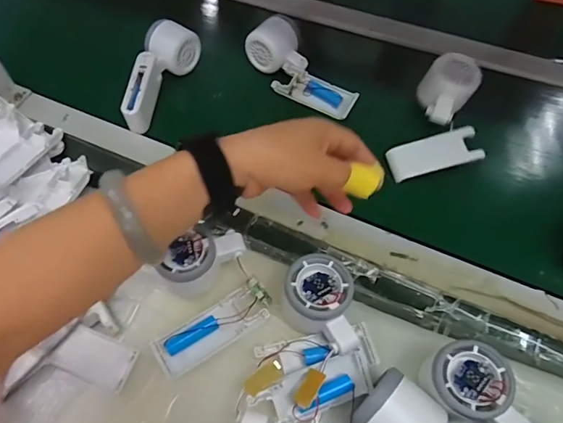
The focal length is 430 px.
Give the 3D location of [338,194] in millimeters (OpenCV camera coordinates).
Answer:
(50, -15, 398)

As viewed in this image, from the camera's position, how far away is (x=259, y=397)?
33.7 centimetres

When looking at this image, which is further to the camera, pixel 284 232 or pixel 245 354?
pixel 284 232

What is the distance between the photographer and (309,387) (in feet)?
1.13

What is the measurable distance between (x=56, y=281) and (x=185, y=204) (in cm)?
9.6

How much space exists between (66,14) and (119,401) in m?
0.75

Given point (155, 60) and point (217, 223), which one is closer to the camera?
point (217, 223)

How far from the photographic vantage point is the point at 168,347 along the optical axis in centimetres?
36.9

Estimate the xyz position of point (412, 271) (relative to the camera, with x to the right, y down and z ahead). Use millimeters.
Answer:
(131, 62, 445)

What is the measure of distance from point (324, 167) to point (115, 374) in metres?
0.25

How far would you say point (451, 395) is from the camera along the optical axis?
0.33m

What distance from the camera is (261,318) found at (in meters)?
0.39

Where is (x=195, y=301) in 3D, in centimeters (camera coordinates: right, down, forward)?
(-8.3, 8.6, 40.1)

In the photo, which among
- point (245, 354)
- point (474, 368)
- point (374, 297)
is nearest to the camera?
point (474, 368)

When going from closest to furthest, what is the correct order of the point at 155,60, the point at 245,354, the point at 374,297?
the point at 245,354 < the point at 374,297 < the point at 155,60

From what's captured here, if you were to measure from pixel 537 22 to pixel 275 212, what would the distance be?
22.75 inches

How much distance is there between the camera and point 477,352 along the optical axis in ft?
1.14

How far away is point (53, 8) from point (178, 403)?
77.1cm

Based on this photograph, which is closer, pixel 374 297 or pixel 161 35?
pixel 374 297

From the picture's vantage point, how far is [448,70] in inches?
20.82

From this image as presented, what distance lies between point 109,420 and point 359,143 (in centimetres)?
31.5

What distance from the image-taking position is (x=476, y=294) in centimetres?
42.7

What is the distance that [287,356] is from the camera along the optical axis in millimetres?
379
